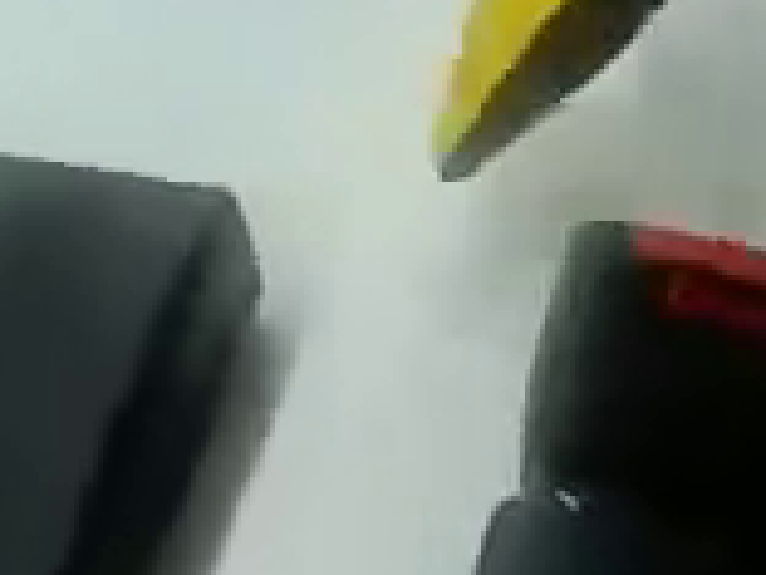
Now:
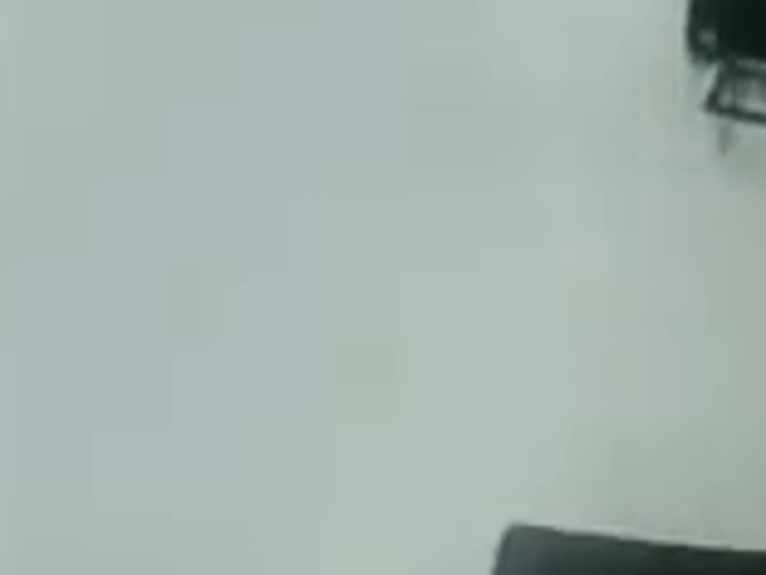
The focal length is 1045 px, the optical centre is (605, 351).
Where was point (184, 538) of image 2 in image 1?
out of view
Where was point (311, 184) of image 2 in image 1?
out of view
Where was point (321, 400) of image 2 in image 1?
out of view
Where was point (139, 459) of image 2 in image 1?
out of view
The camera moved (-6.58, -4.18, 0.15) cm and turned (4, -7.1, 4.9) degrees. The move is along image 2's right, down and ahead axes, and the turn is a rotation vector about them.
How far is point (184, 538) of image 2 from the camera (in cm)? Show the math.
Same point in image 1: out of view, so can't triangulate
Depth ~ 19.4 cm
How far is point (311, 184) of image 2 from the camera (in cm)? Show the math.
Same point in image 1: out of view, so can't triangulate
Depth ~ 26.4 cm
